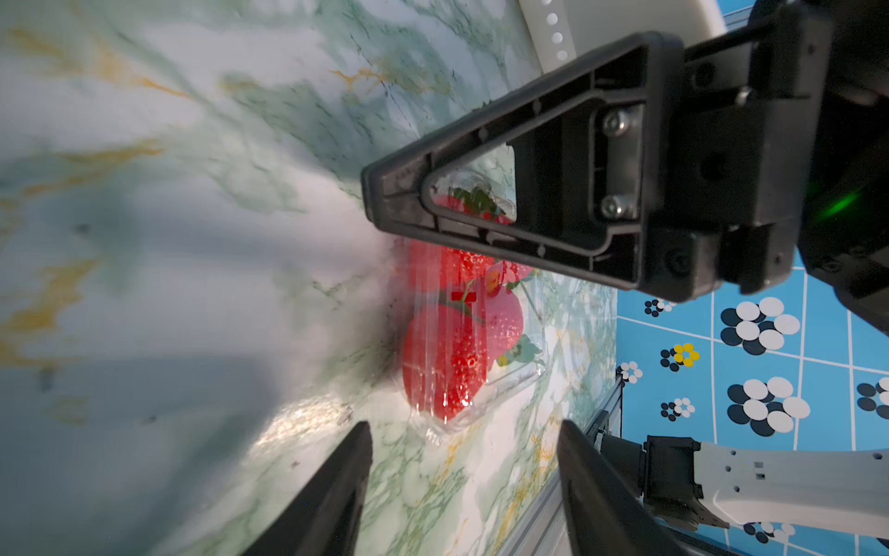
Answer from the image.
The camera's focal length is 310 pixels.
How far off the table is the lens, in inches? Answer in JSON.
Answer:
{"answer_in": 4.1}
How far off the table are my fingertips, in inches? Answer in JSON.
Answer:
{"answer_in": 2.0}
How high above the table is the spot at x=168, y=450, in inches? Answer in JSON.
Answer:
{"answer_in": 0.0}
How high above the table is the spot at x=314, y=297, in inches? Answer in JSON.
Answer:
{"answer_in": 0.0}
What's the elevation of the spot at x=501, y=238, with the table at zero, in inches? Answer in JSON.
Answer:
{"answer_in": 2.5}
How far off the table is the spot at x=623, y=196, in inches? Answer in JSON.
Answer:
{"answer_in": 3.6}
